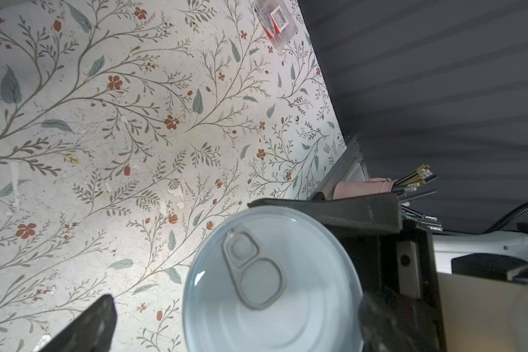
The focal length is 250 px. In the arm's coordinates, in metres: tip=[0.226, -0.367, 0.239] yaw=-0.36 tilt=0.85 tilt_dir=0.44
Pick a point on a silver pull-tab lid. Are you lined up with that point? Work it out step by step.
Silver pull-tab lid: at (268, 300)
Spot straight below the gripper: (226, 305)
Offset right in the image ~ 0.016 m
Offset up in the image ~ 0.001 m
Image right, in the arm's axes = (cos(yaw), sin(yaw)) = (cos(-0.36), sin(-0.36)) = (0.936, -0.352)
Image up, in the arm's axes = (-sin(yaw), cos(yaw)) = (0.352, 0.936)
Move = offset right * image right + offset up * image up = 0.016 * (0.936, -0.352) + 0.001 * (0.352, 0.936) = (0.015, -0.005) m
Goal = tip + move = (0.226, -0.367) + (0.015, -0.005) = (0.241, -0.372) m
Distance to move = sqrt(0.015**2 + (-0.005)**2) = 0.016 m
Lined up (within 0.02 m)? 0.016 < 0.02, so yes
